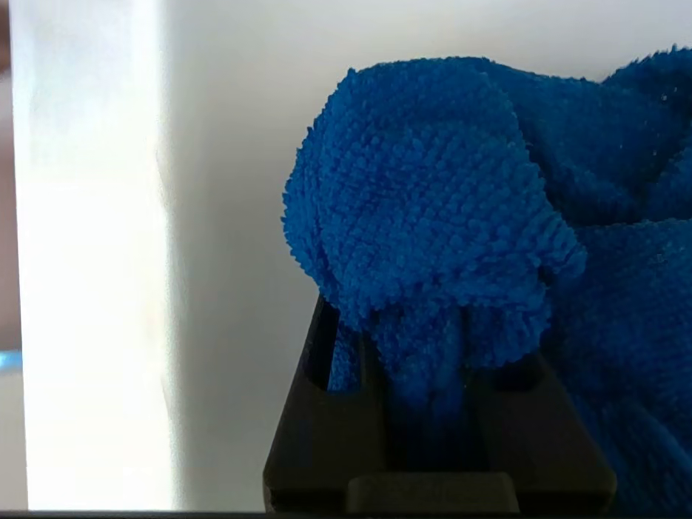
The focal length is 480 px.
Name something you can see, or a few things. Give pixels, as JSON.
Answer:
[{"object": "towel", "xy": [440, 200]}]

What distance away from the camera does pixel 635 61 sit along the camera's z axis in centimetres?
14.4

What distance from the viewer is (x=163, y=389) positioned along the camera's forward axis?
236 mm

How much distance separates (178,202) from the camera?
0.748 ft

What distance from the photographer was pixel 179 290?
0.229 m

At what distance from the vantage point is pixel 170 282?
232 mm

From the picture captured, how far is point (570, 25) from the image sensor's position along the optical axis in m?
0.150

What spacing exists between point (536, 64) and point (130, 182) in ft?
0.647

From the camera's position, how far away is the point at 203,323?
219 mm

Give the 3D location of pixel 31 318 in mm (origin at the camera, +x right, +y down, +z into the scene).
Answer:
(-202, 38, 312)

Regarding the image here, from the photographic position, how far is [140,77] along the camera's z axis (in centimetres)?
24.0

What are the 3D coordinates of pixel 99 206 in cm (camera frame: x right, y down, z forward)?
(-13.5, -2.9, 26.6)

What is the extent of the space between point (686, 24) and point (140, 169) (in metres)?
0.231
